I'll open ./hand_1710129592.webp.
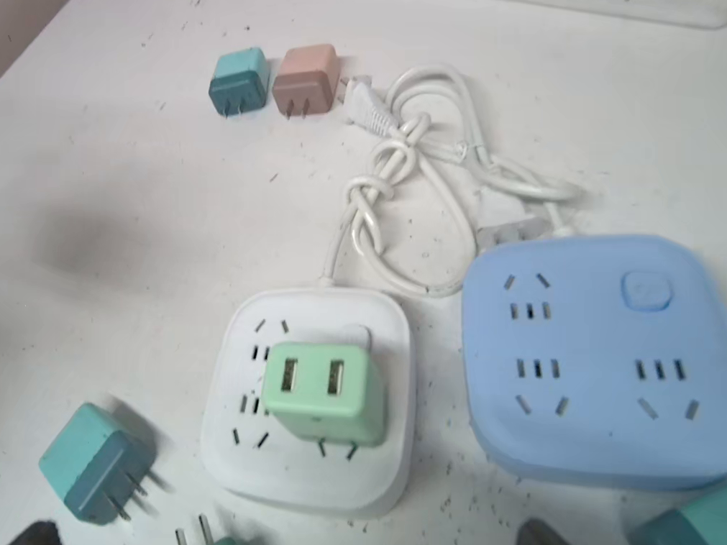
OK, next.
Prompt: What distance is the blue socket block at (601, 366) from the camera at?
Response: 21 centimetres

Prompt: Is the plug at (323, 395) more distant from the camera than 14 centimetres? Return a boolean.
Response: true

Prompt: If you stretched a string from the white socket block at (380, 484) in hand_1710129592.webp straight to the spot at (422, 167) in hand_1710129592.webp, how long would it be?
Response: 18 centimetres

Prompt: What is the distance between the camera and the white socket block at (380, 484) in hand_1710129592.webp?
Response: 20 centimetres

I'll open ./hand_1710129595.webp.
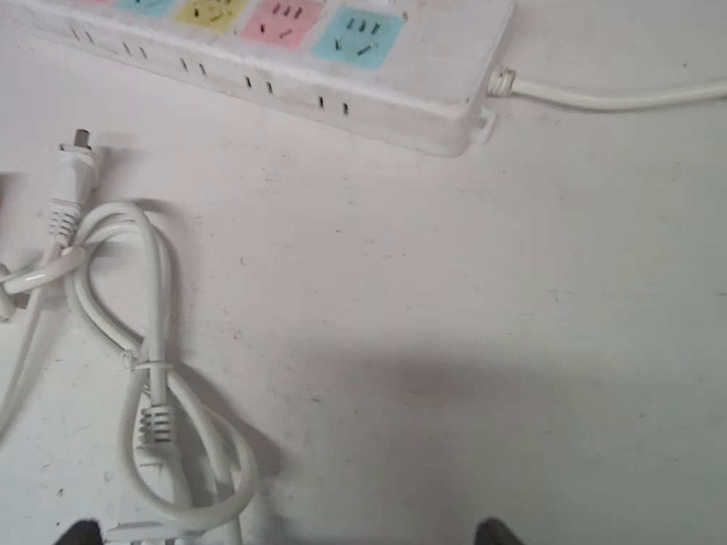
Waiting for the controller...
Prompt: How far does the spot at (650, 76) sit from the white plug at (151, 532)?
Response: 28 centimetres

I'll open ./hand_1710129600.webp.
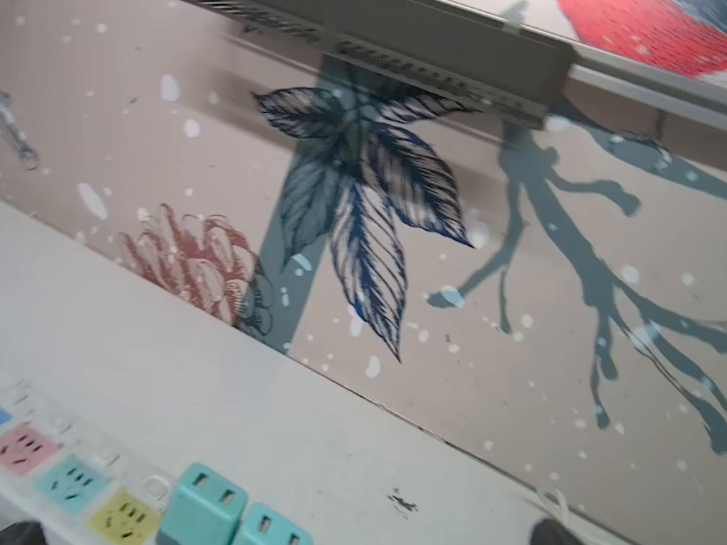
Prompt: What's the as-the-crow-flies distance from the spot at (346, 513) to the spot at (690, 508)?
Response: 42 centimetres

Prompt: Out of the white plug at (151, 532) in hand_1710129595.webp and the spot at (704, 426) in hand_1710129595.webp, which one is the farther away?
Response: the spot at (704, 426) in hand_1710129595.webp

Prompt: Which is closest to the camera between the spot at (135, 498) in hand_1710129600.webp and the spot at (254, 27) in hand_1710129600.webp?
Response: the spot at (135, 498) in hand_1710129600.webp

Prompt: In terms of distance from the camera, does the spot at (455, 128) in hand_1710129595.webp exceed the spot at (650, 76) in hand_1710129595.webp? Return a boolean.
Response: false

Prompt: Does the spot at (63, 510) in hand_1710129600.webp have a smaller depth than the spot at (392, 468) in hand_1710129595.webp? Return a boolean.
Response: false

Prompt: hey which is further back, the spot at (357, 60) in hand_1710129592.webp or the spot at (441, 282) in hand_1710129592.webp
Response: the spot at (357, 60) in hand_1710129592.webp

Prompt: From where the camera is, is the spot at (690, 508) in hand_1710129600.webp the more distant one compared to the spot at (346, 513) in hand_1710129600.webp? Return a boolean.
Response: true

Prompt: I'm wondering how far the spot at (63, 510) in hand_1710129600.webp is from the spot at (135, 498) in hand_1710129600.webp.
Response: 4 centimetres

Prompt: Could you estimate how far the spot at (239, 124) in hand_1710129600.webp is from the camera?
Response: 63 centimetres

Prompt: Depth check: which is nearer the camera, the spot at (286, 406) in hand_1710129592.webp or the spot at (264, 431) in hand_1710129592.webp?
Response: the spot at (286, 406) in hand_1710129592.webp

